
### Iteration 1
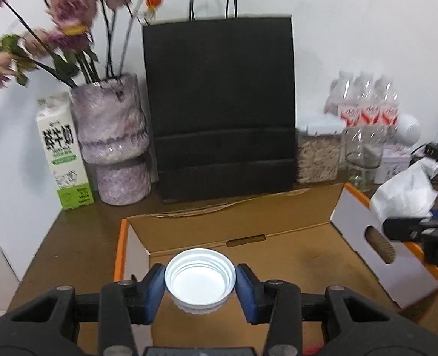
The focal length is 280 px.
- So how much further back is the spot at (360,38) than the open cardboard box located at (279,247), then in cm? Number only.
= 14.4
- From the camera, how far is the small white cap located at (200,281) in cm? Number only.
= 13.1
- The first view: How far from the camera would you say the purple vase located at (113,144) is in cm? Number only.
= 46.7
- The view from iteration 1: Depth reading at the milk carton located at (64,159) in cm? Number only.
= 49.3

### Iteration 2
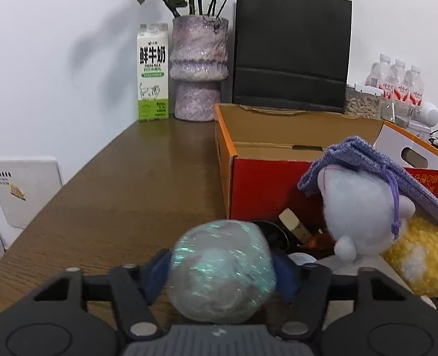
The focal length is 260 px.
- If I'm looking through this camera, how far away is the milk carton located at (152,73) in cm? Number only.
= 54.6

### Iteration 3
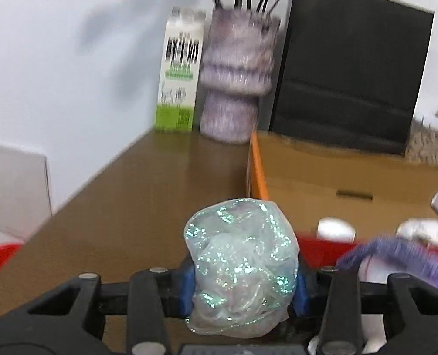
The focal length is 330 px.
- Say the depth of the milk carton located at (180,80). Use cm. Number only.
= 58.9
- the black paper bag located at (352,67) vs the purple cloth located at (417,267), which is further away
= black paper bag
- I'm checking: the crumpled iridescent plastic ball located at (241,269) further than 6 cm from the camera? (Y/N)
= Y

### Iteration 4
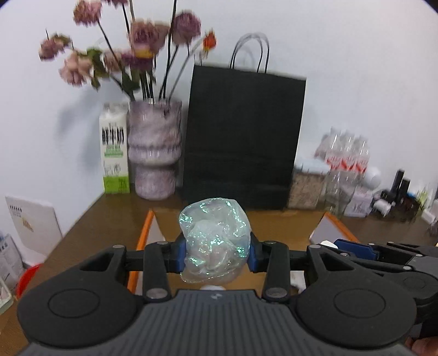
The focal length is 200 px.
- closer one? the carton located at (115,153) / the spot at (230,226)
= spot at (230,226)
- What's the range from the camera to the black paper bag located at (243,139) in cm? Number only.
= 44.7
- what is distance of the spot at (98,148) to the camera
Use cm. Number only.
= 55.9
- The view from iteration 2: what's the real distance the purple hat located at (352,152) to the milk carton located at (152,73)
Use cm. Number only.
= 52.3

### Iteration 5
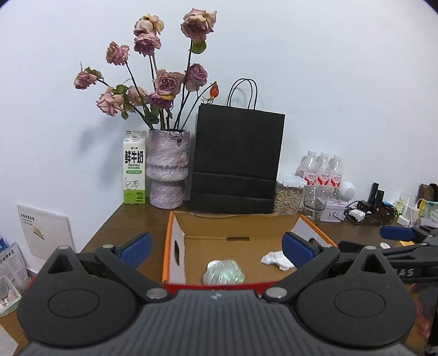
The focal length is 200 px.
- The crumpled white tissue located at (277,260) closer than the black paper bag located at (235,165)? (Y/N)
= Y
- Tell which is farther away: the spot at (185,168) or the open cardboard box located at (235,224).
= spot at (185,168)
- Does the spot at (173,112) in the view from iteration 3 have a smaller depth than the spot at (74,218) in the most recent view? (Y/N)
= Y
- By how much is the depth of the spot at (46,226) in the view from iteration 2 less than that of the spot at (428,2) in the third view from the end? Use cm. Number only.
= 29.9
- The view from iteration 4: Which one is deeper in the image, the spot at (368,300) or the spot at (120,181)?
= spot at (120,181)
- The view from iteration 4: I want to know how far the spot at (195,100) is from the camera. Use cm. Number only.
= 41.5
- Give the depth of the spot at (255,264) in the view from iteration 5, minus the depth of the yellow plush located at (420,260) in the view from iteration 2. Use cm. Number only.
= 28.0
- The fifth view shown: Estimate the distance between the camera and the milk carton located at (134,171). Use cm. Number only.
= 60.7
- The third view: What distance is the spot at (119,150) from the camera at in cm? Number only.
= 77.8
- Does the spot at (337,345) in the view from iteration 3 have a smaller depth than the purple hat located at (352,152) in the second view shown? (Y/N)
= Y
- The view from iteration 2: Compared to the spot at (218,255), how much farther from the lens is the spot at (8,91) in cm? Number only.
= 52.5
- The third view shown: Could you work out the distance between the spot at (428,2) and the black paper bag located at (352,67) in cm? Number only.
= 28.2
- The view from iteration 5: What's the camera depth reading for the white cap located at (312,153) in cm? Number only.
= 67.5
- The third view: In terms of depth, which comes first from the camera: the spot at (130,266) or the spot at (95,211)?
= spot at (130,266)
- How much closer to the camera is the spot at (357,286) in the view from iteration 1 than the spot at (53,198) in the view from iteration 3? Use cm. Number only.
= 56.9
